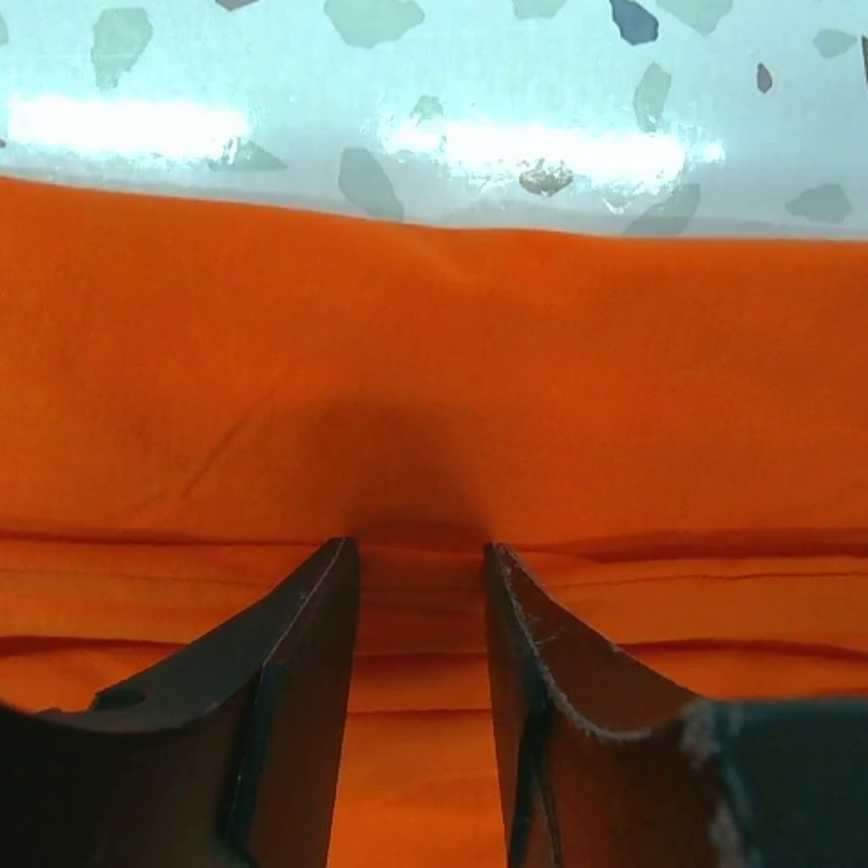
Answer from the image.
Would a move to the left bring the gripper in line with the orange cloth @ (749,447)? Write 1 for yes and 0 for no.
0
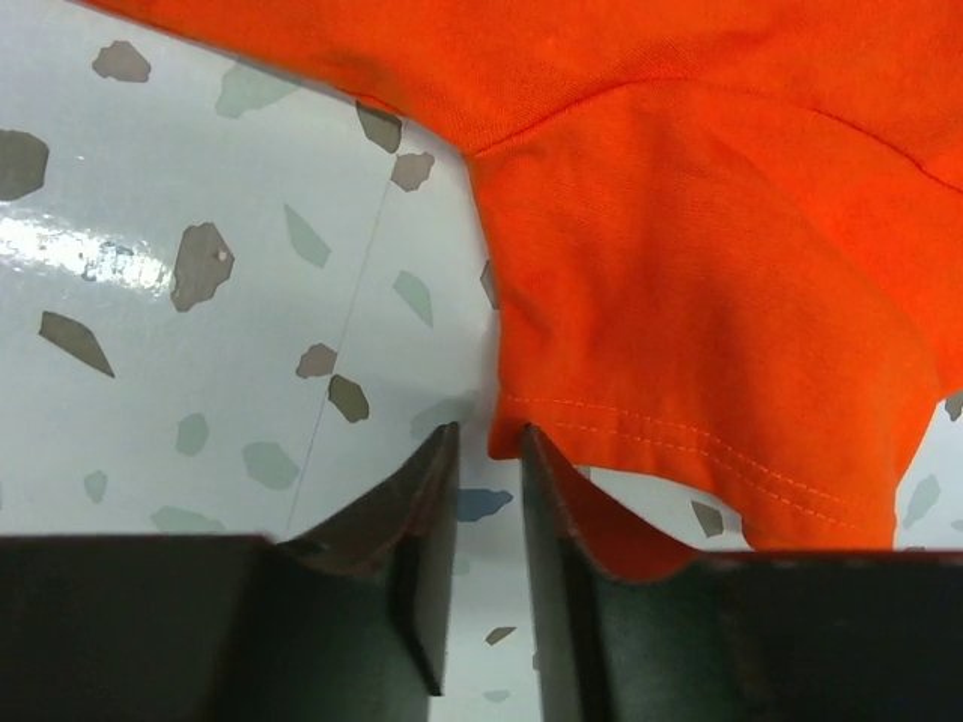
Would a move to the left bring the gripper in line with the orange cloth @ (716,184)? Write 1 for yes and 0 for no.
0
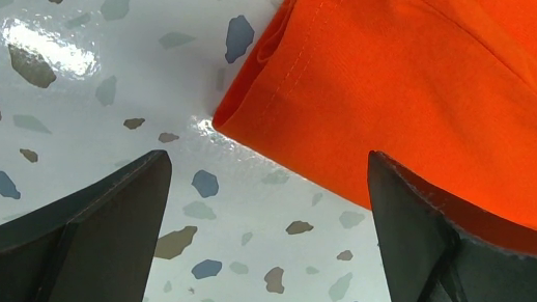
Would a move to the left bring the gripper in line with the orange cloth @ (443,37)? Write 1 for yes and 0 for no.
0
